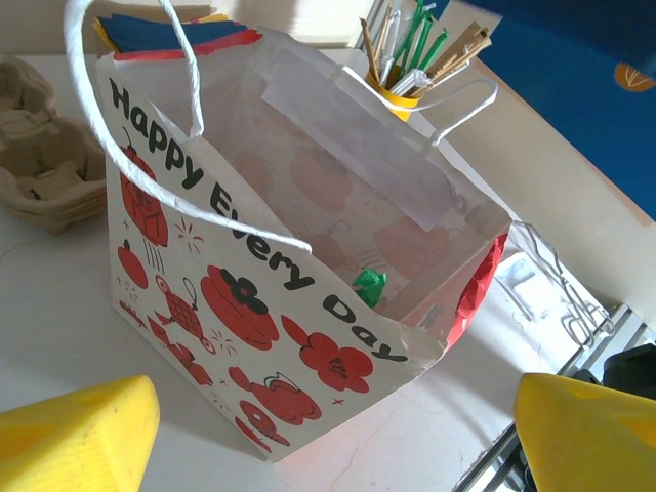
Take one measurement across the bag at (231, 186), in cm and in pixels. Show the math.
Actual span ≈ 16.0 cm
Edge pixels: (66, 28), (424, 370)
Apparent span = √((424 − 66)² + (370 − 28)²) = 495 px
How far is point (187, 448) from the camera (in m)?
0.33
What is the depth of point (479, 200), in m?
0.24
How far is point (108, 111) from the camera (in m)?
0.21
